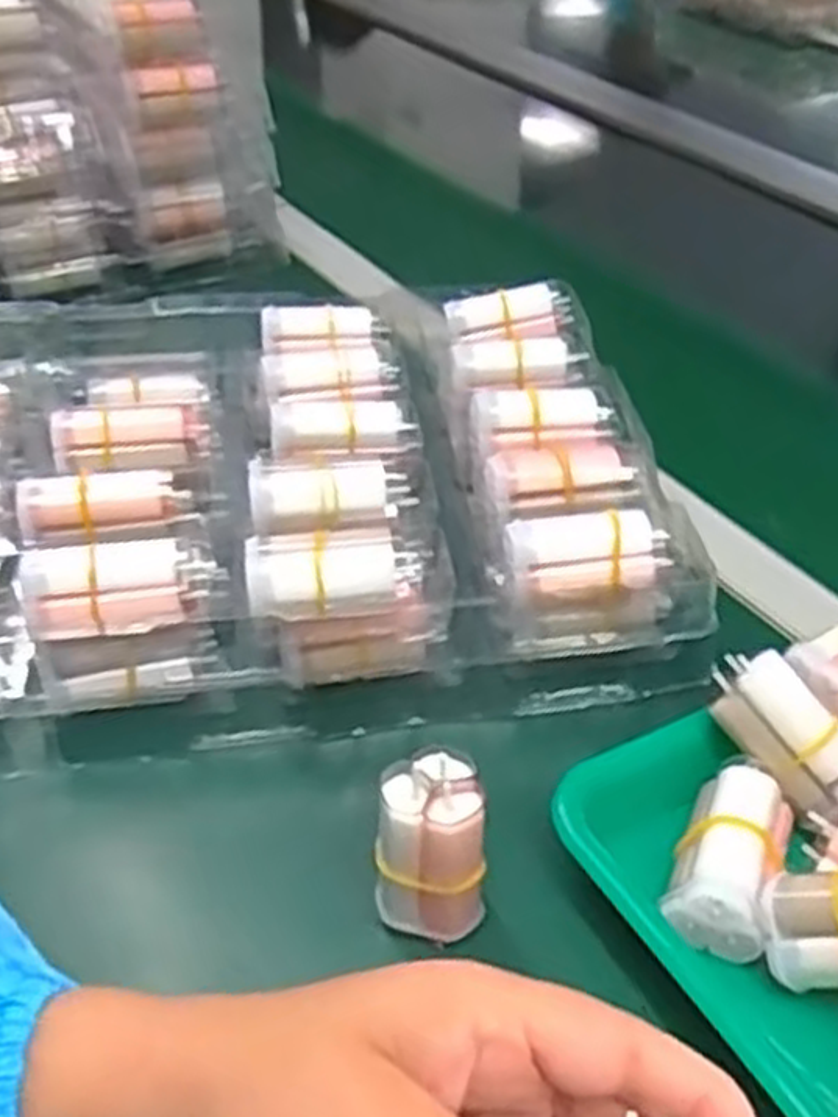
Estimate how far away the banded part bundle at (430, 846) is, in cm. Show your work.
Edge pixels: (432, 747), (432, 943)
True span ≈ 6.6 cm
Apparent span = 943 − 747 = 196 px
Focal length ≈ 1130 px
Distance from the camera = focal length × true span / apparent span = 1130 × 6.6 / 196 = 38.1 cm
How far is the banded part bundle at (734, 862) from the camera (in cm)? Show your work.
Edge pixels: (760, 767), (708, 953)
True span ≈ 7.0 cm
Apparent span = √((760 − 708)² + (953 − 767)²) = 193 px
Distance from the camera = focal length × true span / apparent span = 1130 × 7.0 / 193 = 41.0 cm
